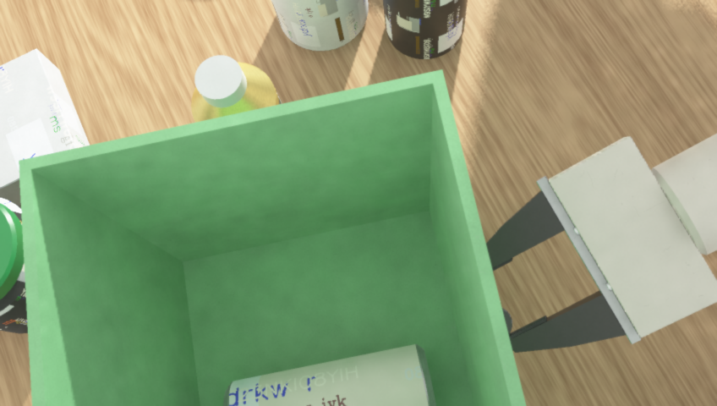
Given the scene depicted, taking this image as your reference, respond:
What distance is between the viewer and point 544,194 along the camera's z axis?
391mm

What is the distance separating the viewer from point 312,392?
452mm

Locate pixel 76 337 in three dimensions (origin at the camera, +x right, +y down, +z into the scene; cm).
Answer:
(-13.4, 6.4, 34.0)

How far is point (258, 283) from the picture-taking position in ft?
1.732

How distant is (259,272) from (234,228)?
6.0 centimetres

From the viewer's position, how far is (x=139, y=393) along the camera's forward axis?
40.3 centimetres

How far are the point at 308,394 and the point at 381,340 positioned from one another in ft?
0.256

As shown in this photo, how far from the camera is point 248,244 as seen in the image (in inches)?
20.74

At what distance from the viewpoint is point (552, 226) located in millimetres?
391

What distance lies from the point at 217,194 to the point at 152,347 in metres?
0.106

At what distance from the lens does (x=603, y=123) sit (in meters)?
0.542

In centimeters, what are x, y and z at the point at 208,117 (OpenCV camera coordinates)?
(-9.8, -5.6, 46.6)

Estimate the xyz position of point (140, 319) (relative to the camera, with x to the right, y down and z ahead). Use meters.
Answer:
(-0.130, 0.069, 0.428)

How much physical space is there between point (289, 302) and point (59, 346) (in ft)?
0.713

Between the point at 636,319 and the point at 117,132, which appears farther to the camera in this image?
the point at 117,132

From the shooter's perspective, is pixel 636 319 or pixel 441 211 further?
pixel 441 211

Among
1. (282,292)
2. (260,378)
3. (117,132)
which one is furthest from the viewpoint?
(117,132)

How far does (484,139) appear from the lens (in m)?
0.547

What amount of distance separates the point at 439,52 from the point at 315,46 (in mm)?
97

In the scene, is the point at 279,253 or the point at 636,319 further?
the point at 279,253

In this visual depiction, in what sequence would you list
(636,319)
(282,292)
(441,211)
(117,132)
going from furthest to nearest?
(117,132), (282,292), (441,211), (636,319)

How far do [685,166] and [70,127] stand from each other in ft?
1.406

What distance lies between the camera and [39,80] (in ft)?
1.809
